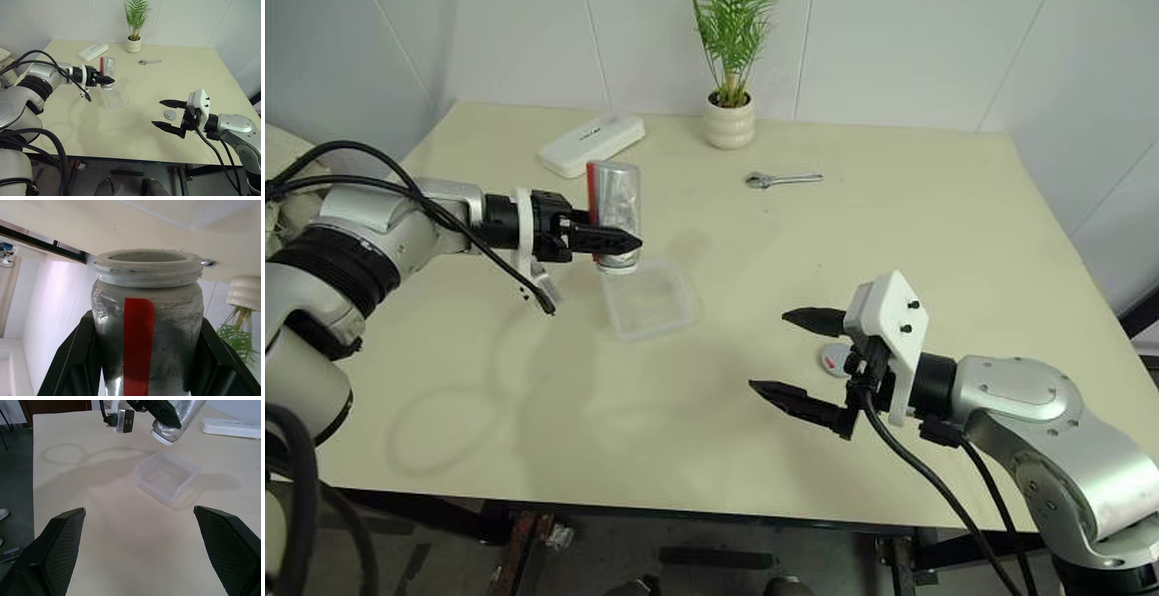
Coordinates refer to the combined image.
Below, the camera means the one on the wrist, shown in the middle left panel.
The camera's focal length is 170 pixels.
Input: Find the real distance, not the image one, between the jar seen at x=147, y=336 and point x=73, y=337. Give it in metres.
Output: Somewhere around 0.029 m.
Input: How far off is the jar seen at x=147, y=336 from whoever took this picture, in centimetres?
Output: Close to 5.8 cm.
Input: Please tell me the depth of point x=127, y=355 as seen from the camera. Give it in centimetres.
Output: Looks like 6.2 cm.
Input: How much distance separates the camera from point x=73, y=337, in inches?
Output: Somewhere near 2.6 in.
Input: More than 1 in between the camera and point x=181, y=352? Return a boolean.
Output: true
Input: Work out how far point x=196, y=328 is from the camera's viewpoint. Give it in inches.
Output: Approximately 2.5 in.
